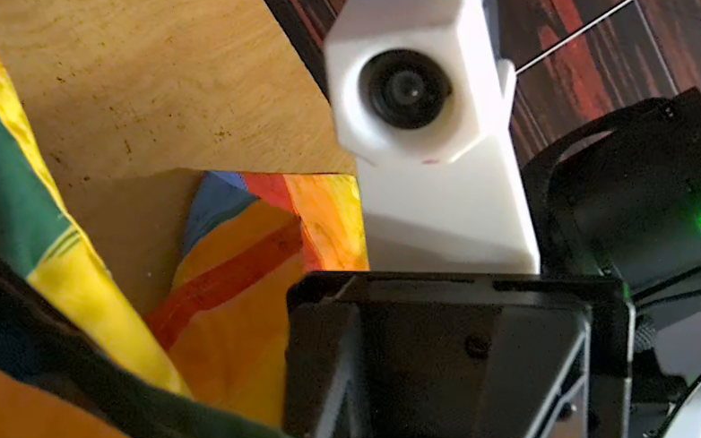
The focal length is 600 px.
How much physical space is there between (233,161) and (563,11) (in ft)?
1.14

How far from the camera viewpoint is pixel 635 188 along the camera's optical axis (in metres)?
0.21

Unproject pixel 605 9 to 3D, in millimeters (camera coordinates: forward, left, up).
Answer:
(573, -222, 169)

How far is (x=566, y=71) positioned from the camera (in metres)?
0.60

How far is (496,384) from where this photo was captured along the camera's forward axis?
140 mm

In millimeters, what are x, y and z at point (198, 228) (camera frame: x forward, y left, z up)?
(323, 84, -6)

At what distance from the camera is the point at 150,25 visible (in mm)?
387

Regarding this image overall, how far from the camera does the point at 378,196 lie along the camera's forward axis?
0.15 m

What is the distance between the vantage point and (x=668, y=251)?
20.7cm

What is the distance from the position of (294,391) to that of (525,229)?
2.82 inches

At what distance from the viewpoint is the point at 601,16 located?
576mm

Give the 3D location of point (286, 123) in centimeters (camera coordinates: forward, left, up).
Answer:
(48.9, 5.3, 6.9)

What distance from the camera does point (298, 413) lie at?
0.14m

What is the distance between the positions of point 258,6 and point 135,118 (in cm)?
23.7

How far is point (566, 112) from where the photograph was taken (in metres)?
0.61
